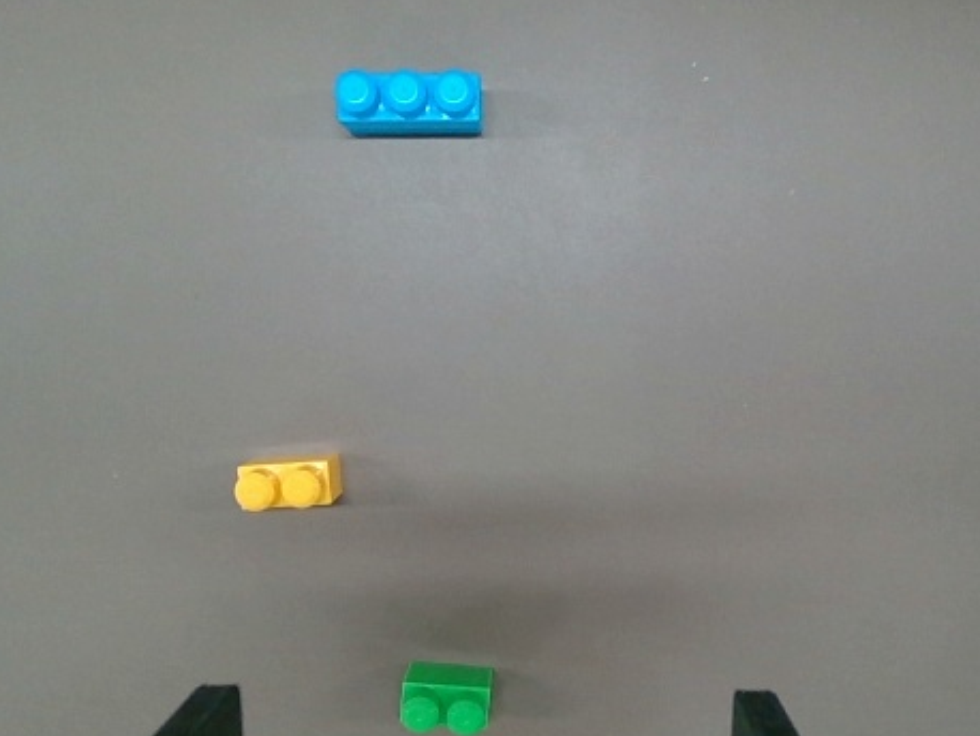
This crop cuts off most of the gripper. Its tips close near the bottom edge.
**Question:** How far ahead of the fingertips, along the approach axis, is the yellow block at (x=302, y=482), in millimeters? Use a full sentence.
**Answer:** For the fingertips to be even with the yellow block at (x=302, y=482), the arm must advance 392 millimeters.

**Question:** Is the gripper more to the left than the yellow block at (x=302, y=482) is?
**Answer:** No.

